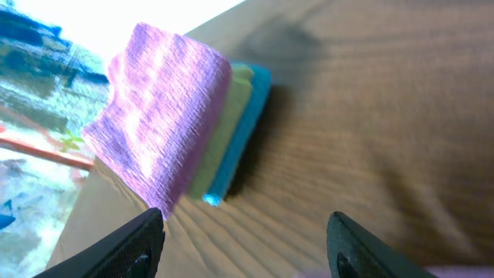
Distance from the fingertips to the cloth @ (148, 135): five inches.
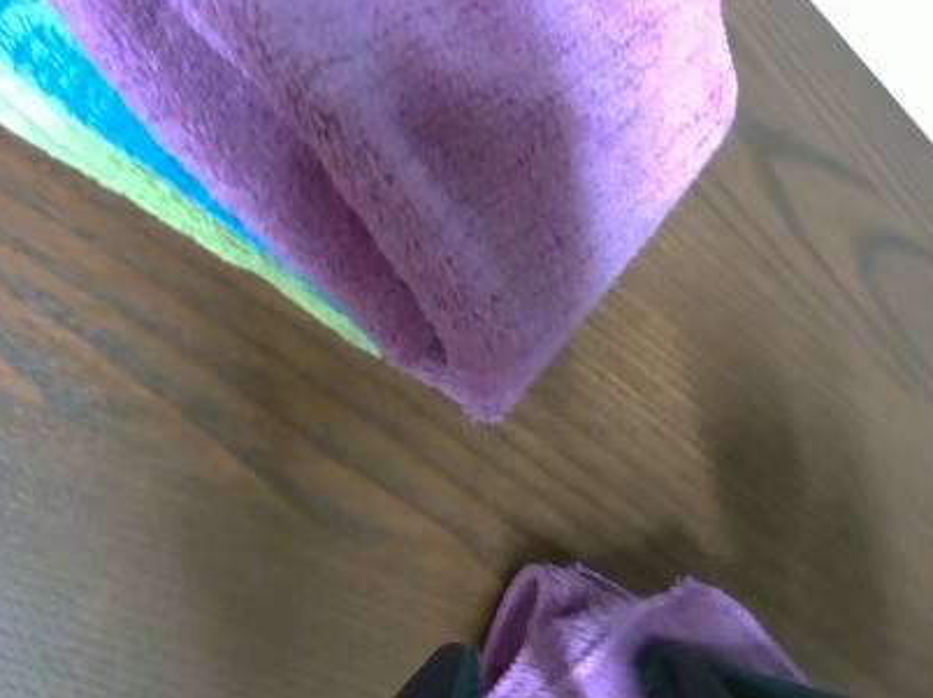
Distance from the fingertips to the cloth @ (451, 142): five inches.
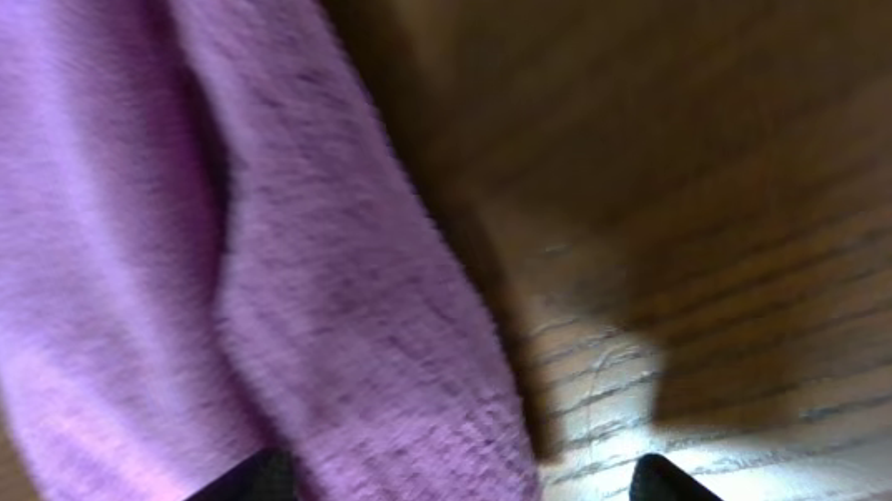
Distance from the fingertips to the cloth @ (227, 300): two inches.
